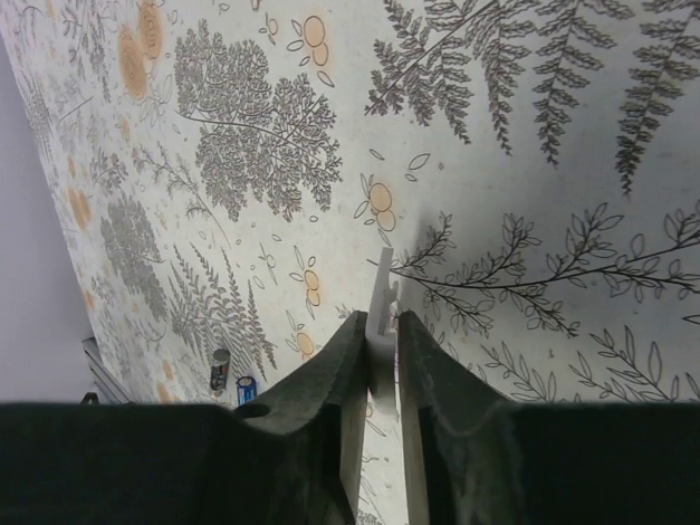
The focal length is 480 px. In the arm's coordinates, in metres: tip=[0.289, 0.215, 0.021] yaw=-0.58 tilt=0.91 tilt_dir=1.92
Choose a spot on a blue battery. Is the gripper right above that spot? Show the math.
Blue battery: pixel (247, 382)
Spot straight below the gripper: (420, 303)
Gap right in the image ≈ -0.132 m
Gap up in the image ≈ -0.100 m
Image right, in the arm's axes = (cos(yaw), sin(yaw)) = (cos(-0.58), sin(-0.58)) = (0.836, -0.548)
Image up, in the arm's axes = (-sin(yaw), cos(yaw)) = (0.548, 0.836)
Move = gap right × image right + gap up × image up = -0.132 × (0.836, -0.548) + (-0.100) × (0.548, 0.836) = (-0.165, -0.011) m
Goal = tip + move = (0.289, 0.215) + (-0.165, -0.011) = (0.124, 0.204) m
Distance to move = √((-0.165)² + (-0.011)²) = 0.165 m
Lined up (within 0.02 m)? 0.165 ≥ 0.02, so no
